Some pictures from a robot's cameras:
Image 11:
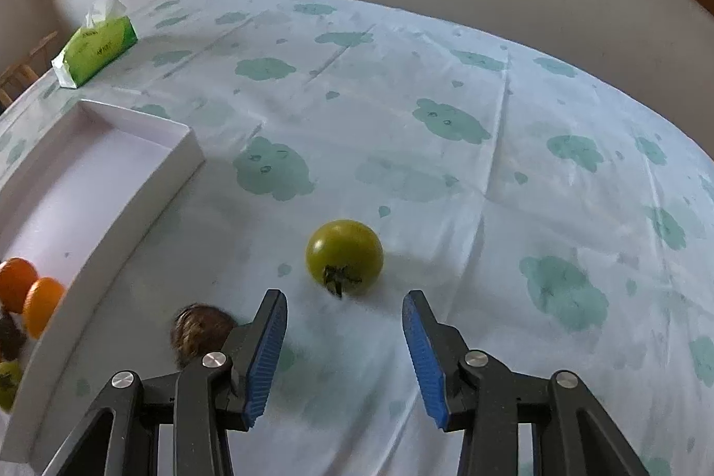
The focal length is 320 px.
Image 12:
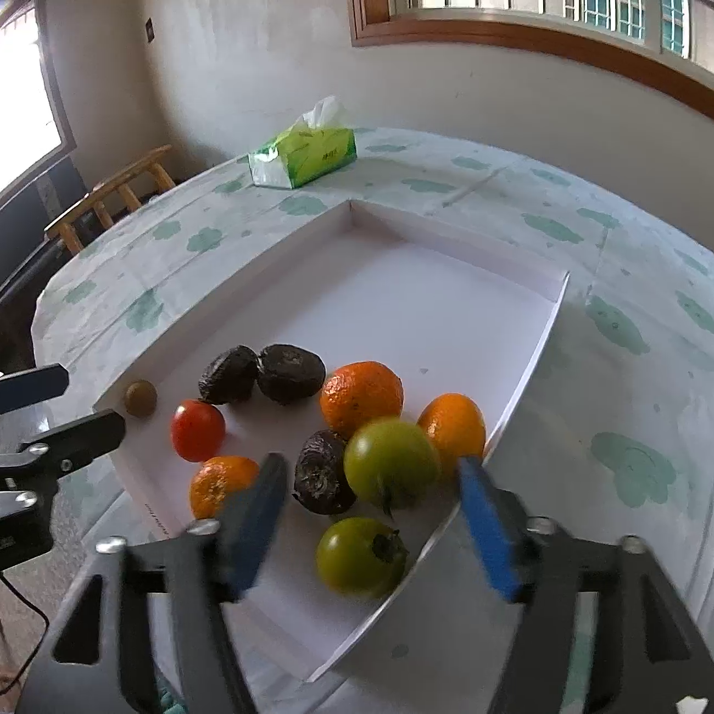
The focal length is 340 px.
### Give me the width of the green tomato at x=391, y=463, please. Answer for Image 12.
1.4 inches.

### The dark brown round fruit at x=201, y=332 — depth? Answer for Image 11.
4.9 inches.

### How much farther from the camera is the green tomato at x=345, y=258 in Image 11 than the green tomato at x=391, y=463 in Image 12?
0.9 inches.

